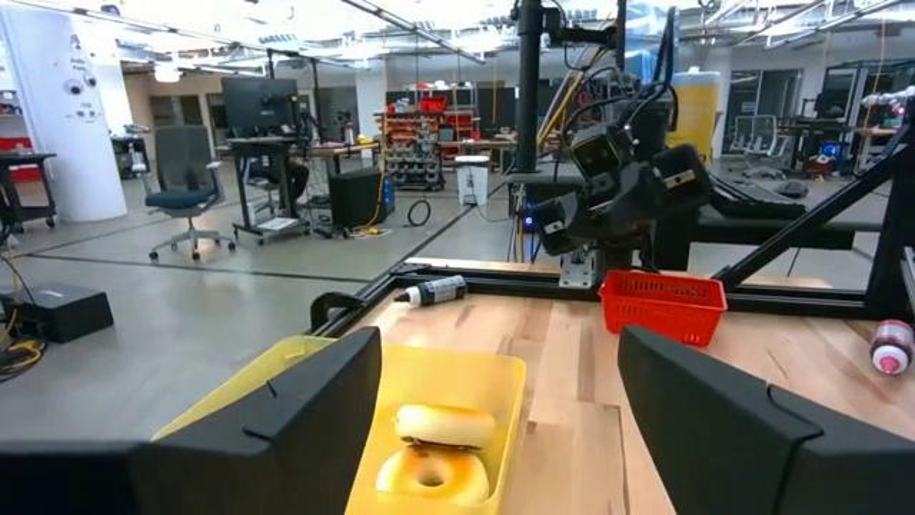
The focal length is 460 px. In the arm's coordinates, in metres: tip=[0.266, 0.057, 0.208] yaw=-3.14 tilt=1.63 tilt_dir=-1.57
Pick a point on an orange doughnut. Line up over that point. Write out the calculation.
Orange doughnut: at (433, 472)
Where the gripper would land: below the picture
Gap right in the picture: about -0.041 m
Gap up in the picture: about 0.186 m
Picture right, in the arm's axes = (cos(yaw), sin(yaw)) = (cos(-3.14), sin(-3.14)) = (-1.000, -0.002)
Picture up, in the arm's axes = (-sin(yaw), cos(yaw)) = (0.002, -1.000)
Move = gap right * picture right + gap up * picture up = -0.041 * (-1.000, -0.002) + 0.186 * (0.002, -1.000) = (0.041, -0.186) m
Goal = tip + move = (0.266, 0.057) + (0.041, -0.186) = (0.307, -0.129) m
Length of the move = sqrt(0.041^2 + (-0.186)^2) = 0.190 m
Lined up already (within 0.02 m)? 0.190 >= 0.02, so no
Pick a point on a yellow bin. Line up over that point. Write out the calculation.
Yellow bin: at (465, 379)
Where the gripper would land: below the picture
Gap right in the picture: about -0.017 m
Gap up in the picture: about 0.301 m
Picture right, in the arm's axes = (cos(yaw), sin(yaw)) = (cos(-3.14), sin(-3.14)) = (-1.000, -0.002)
Picture up, in the arm's axes = (-sin(yaw), cos(yaw)) = (0.002, -1.000)
Move = gap right * picture right + gap up * picture up = -0.017 * (-1.000, -0.002) + 0.301 * (0.002, -1.000) = (0.018, -0.301) m
Goal = tip + move = (0.266, 0.057) + (0.018, -0.301) = (0.284, -0.244) m
Length of the move = sqrt(0.018^2 + (-0.301)^2) = 0.302 m
Lined up already (within 0.02 m)? 0.302 >= 0.02, so no
